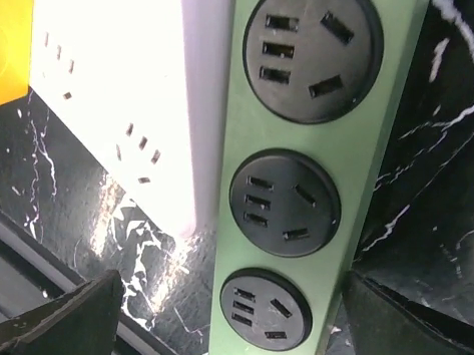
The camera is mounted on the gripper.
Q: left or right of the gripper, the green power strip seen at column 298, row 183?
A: right
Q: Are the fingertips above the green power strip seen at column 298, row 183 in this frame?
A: no
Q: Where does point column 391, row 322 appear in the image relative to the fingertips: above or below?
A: below
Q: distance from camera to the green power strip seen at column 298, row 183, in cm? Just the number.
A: 11.6
